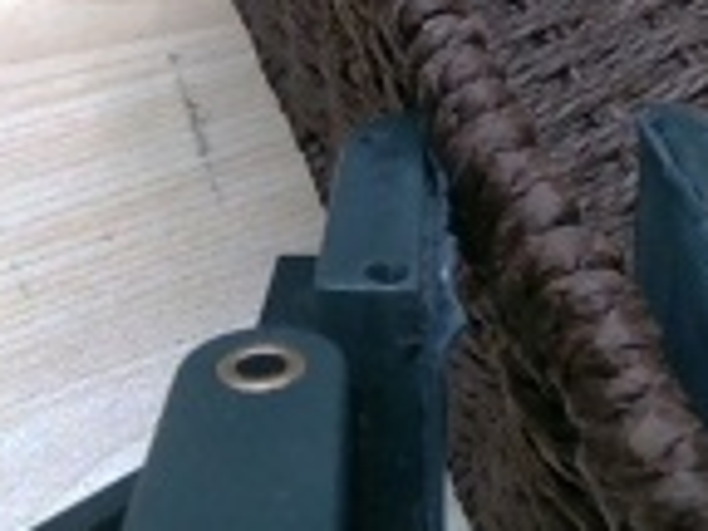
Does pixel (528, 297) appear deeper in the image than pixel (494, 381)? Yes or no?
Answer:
No.
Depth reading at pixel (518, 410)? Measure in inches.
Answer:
4.0
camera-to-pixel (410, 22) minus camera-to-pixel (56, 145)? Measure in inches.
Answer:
-5.2
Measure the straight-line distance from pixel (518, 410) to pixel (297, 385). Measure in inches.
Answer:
1.4
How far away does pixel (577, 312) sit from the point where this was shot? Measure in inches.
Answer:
3.2
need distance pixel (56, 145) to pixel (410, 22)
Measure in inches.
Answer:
5.8
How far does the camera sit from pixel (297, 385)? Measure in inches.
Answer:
2.8
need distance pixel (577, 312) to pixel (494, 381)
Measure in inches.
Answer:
1.3
